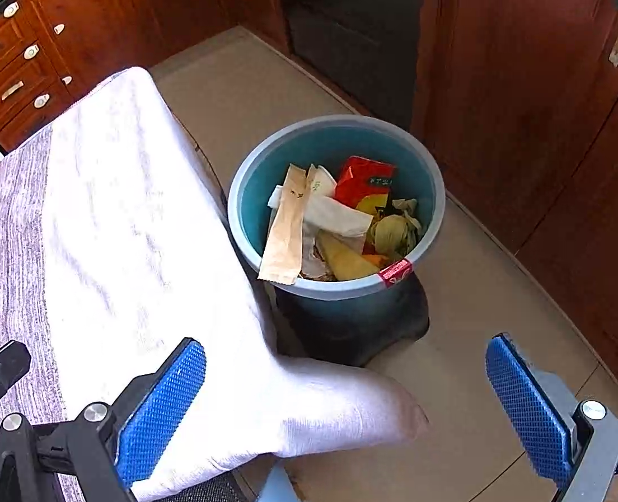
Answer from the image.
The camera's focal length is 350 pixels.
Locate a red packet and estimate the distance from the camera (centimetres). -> (364, 178), 42.2 centimeters
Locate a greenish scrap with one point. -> (396, 230)
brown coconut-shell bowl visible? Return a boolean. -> False
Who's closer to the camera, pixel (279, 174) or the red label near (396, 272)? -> red label near (396, 272)
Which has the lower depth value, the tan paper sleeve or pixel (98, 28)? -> tan paper sleeve
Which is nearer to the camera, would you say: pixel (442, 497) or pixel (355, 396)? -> pixel (355, 396)
